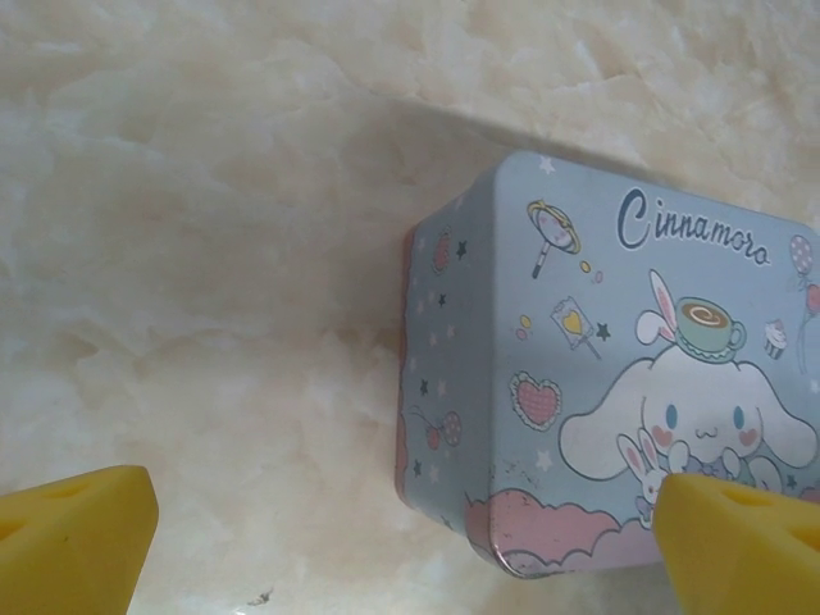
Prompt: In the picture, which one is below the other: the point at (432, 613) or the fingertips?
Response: the point at (432, 613)

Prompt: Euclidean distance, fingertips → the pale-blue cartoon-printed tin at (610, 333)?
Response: 101mm

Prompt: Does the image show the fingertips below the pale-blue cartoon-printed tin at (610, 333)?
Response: yes

